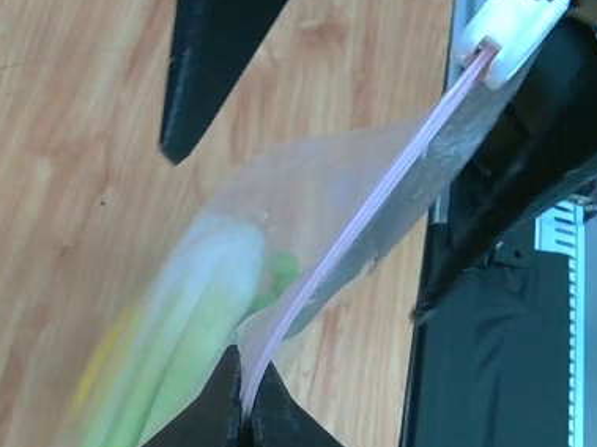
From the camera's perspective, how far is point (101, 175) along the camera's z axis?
450 millimetres

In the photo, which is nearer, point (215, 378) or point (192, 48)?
point (215, 378)

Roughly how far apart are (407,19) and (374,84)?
8.2 centimetres

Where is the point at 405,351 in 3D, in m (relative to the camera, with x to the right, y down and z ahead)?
(0.078, 0.095, 0.452)

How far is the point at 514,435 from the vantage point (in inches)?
17.32

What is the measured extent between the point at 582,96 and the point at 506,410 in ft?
1.25

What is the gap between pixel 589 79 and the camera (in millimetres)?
114

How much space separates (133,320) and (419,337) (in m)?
0.21

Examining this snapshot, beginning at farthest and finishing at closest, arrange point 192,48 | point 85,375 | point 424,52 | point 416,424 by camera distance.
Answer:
point 424,52, point 416,424, point 85,375, point 192,48

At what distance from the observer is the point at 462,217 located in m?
0.50

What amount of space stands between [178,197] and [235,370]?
344 mm

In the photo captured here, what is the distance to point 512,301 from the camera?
0.48m

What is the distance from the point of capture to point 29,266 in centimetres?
41.0

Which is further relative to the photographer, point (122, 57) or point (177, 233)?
point (122, 57)

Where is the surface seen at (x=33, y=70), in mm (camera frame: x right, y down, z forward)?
(-205, -118, 472)

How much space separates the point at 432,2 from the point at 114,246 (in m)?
0.37

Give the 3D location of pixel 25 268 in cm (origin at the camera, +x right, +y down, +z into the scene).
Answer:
(-18.8, 3.1, 40.9)

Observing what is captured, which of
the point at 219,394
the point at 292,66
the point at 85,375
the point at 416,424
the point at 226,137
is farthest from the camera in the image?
the point at 292,66

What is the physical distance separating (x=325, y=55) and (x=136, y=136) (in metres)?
0.18

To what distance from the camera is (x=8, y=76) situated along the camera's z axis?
46.4 cm

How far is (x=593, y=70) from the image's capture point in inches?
4.48

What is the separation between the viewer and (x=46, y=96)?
0.47 meters
